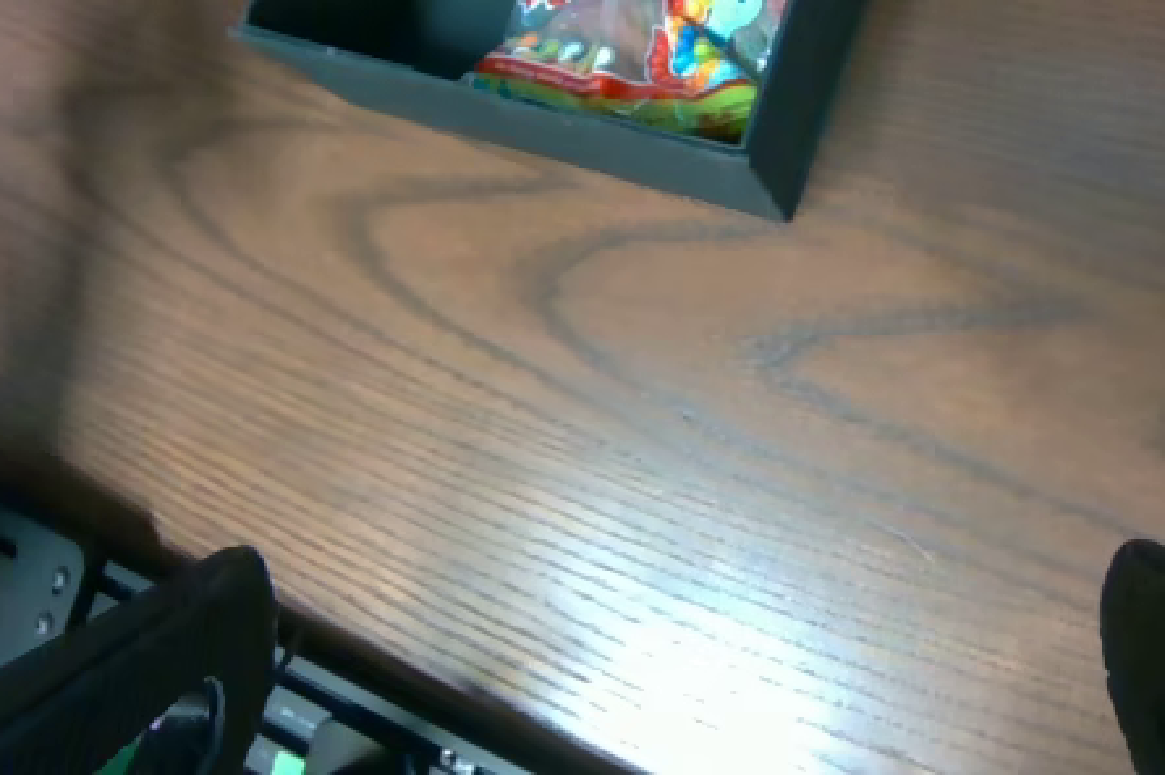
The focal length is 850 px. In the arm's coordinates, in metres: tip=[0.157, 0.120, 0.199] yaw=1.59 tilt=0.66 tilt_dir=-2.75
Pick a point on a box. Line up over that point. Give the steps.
Box: at (383, 1)
Spot straight below the gripper: (845, 504)
Error right in the picture ~ -0.184 m
Error up in the picture ~ 0.206 m
Picture right, in the arm's axes = (cos(yaw), sin(yaw)) = (cos(1.59), sin(1.59)) = (-0.019, 1.000)
Picture up, in the arm's axes = (-sin(yaw), cos(yaw)) = (-1.000, -0.019)
Move = error right * picture right + error up * picture up = -0.184 * (-0.019, 1.000) + 0.206 * (-1.000, -0.019) = (-0.203, -0.188) m
Target = tip + move = (0.157, 0.120) + (-0.203, -0.188) = (-0.046, -0.068) m
Distance to move = sqrt((-0.203)**2 + (-0.188)**2) = 0.277 m
Lined up already (within 0.02 m)? 0.277 >= 0.02, so no
